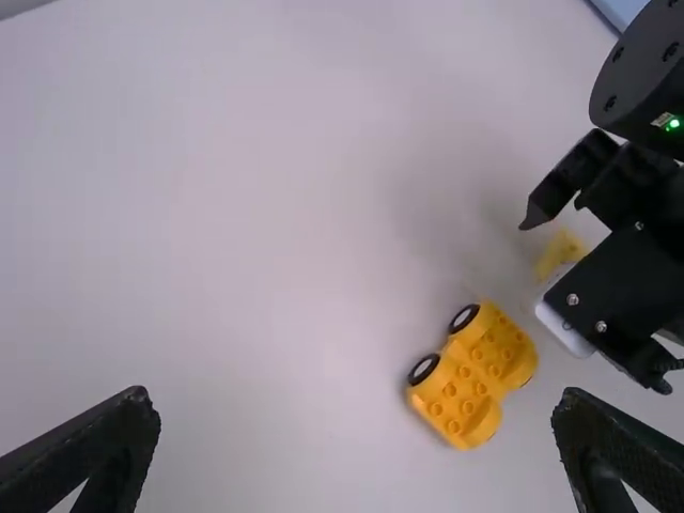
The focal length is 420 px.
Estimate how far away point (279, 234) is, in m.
0.29
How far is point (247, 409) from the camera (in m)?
0.26
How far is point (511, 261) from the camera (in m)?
0.34
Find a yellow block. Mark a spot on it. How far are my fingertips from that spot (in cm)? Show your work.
Where the fingertips would meet: at (353, 412), depth ≈ 9.5 cm
Yellow block: at (561, 255), depth ≈ 32.9 cm
Forward = object depth - fingertip depth = 32.9 - 9.5 = 23.4 cm
Right of the fingertips ≈ 16.6 cm
Down from the fingertips ≈ -3.8 cm
Total distance = √(forward² + right² + down²) = √(23.4² + 16.6² + (-3.8)²) = 28.9 cm
